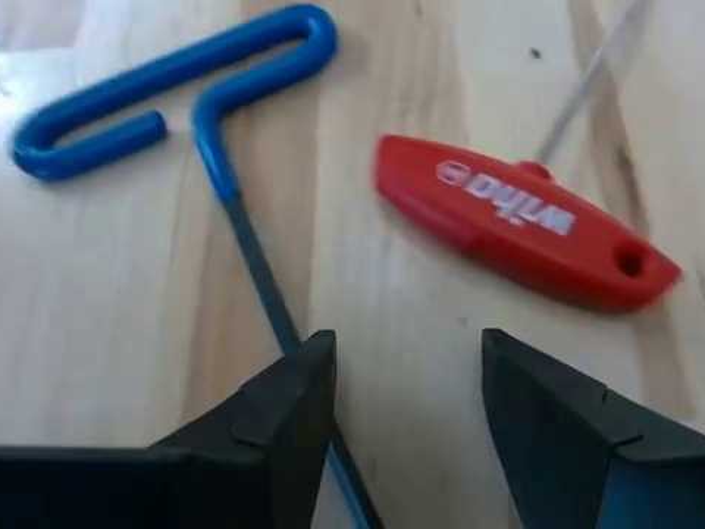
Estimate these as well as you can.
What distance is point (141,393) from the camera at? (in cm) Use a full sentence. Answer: Along the camera's viewing axis, point (141,393) is 11.6 cm out.
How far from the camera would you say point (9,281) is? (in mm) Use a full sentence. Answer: From the viewpoint of this photo, point (9,281) is 132 mm away.
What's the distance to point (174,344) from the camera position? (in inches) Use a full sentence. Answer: Along the camera's viewing axis, point (174,344) is 4.7 in out.
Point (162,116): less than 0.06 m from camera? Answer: no
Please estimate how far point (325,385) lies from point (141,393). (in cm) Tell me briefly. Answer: Straight-line distance, point (325,385) to point (141,393): 5.5 cm.
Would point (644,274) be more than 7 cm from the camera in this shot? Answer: yes
